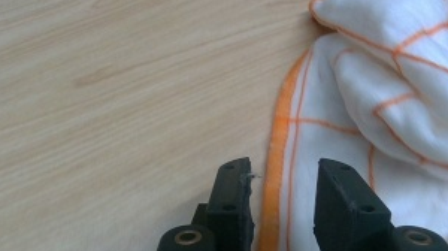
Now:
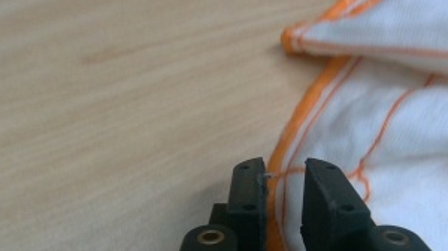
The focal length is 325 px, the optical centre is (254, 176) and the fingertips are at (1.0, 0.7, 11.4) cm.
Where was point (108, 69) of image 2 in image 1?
[99, 90]
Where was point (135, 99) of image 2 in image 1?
[125, 116]
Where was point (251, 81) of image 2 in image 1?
[234, 92]
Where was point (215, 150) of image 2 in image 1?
[201, 159]
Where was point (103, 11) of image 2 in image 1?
[93, 36]
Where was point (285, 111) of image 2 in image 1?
[267, 118]
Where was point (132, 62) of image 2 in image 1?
[121, 81]
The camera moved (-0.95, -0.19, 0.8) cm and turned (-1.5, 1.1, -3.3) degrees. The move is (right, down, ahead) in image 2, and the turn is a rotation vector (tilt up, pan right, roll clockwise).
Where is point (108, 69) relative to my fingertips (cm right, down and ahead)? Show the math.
Match in image 1: (99, 90)
Lens distortion: small
Corrected for the turn = (99, 90) rotated by (1.5, -1.1, 3.3) degrees = (96, 71)
Shift in x = 96 - 108 = -12 px
Pixels from centre = 96 - 254 = -158 px
Depth = (focal length * move right - pixels from centre * move ahead) / shift = (325 * (-0.95) - (-158) * 0.8) / (-12) = (-308.75 - (-126.4)) / (-12) = -182.35 / (-12) = 15.2 cm
Right of the camera = (x - centre x) * depth / focal length = (108 - 254) * 15.2 / 325 = -6.8 cm
Down from the camera = (y - centre y) * depth / focal length = (69 - 176) * 15.2 / 325 = -5.0 cm
Offset = (right, down, depth) - fingertips = (-6.8, -5.0, 15.2) - (1.0, 0.7, 11.4) = (-7.8, -5.7, 3.8) cm
Would closing now pinch that exact spot? no
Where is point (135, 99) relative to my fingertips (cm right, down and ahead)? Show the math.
Match in image 1: (125, 116)
Lens distortion: small
Corrected for the turn = (125, 116) rotated by (1.5, -1.1, 3.3) degrees = (121, 99)
Shift in x = 121 - 135 = -14 px
Pixels from centre = 121 - 254 = -133 px
Depth = (focal length * move right - pixels from centre * move ahead) / shift = (325 * (-0.95) - (-133) * 0.8) / (-14) = (-308.75 - (-106.4)) / (-14) = -202.35 / (-14) = 14.5 cm
Right of the camera = (x - centre x) * depth / focal length = (135 - 254) * 14.5 / 325 = -5.3 cm
Down from the camera = (y - centre y) * depth / focal length = (99 - 176) * 14.5 / 325 = -3.4 cm
Offset = (right, down, depth) - fingertips = (-5.3, -3.4, 14.5) - (1.0, 0.7, 11.4) = (-6.3, -4.1, 3.1) cm
Would closing now pinch that exact spot? no
